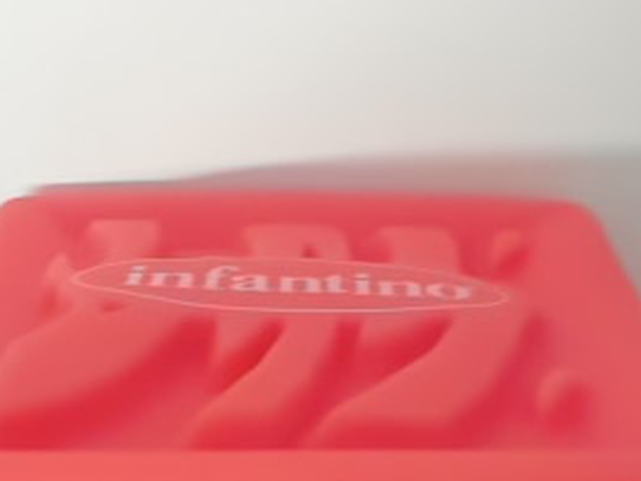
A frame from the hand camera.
How far is pixel (429, 390) from me, looking through this camera in cm? Digits only.

7.7

Of the two, pixel (284, 136) and pixel (327, 409), which is closest to the camera?

pixel (327, 409)

Depth estimate for pixel (424, 172), please. (in cm) Digits only.

11.3

